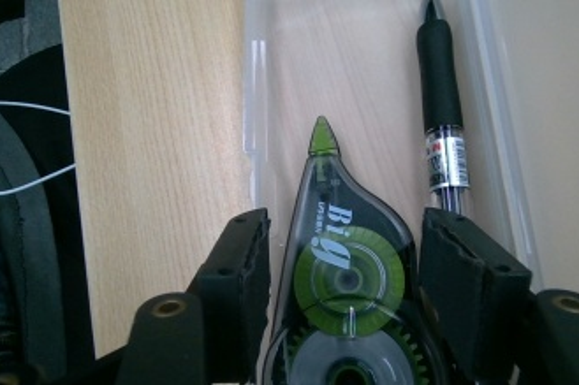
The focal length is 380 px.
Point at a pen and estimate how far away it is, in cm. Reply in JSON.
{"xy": [440, 116], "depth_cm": 12.0}
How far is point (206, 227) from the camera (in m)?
0.133
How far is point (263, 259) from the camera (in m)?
0.086
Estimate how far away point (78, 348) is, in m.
0.210
